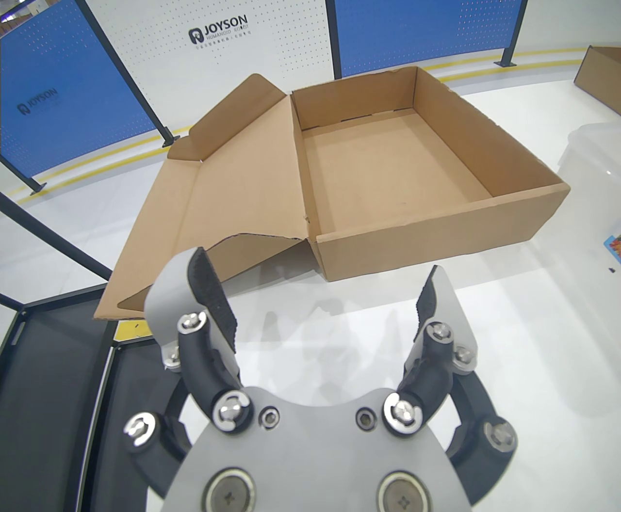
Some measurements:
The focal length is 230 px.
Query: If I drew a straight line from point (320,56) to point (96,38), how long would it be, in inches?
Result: Somewhere around 56.5 in.
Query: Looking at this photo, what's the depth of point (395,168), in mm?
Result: The camera is 312 mm from point (395,168).
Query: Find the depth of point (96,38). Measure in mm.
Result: Roughly 1206 mm from the viewpoint.
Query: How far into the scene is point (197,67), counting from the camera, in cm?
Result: The depth is 151.5 cm.
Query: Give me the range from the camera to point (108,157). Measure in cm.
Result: It's 177.9 cm away.
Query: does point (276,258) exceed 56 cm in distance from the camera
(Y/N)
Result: N
